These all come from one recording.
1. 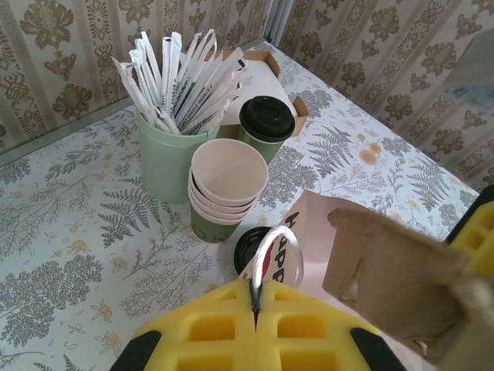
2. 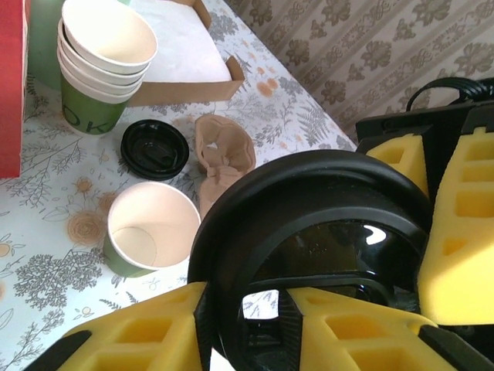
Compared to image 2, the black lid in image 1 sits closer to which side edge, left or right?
Right
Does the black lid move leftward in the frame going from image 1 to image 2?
Yes
